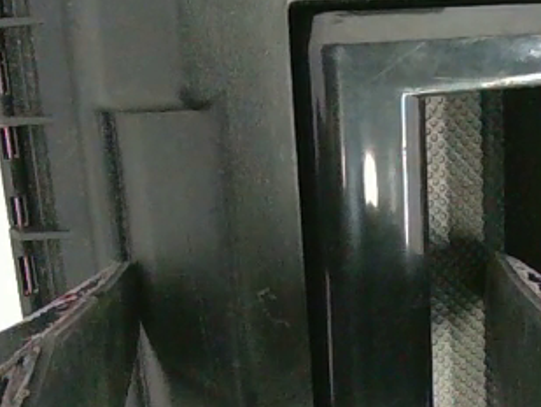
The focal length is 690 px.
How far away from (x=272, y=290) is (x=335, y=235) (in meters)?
0.013

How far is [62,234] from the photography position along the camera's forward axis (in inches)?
6.77

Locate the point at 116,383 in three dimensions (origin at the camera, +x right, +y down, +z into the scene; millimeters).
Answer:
(-28, 33, 128)

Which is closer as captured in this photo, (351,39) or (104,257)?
(351,39)

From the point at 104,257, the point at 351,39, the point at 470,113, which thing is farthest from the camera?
the point at 104,257

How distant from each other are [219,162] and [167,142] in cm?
1.7

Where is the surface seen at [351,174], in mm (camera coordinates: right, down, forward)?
(13, -5, 107)

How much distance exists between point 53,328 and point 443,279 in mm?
71

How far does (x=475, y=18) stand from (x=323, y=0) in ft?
0.087

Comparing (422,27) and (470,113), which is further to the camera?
(470,113)

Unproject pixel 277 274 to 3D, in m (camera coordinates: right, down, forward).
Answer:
(0.001, 0.011, 0.109)

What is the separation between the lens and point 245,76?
10.1 centimetres

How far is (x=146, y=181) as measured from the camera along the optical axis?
12.6 centimetres

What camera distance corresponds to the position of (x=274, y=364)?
0.111 metres

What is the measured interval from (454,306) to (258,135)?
58mm

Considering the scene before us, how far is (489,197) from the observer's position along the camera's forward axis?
0.135 metres

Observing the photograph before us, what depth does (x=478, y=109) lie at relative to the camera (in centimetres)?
13.0

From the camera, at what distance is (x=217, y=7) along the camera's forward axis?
9.8 cm

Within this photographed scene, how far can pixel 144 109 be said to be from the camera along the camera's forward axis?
0.377 ft

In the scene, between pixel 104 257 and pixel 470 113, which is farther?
pixel 104 257

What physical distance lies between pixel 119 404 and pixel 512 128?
92mm

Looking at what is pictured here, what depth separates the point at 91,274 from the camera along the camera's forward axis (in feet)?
0.528

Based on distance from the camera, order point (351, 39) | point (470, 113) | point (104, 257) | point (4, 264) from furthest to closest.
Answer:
point (4, 264), point (104, 257), point (470, 113), point (351, 39)
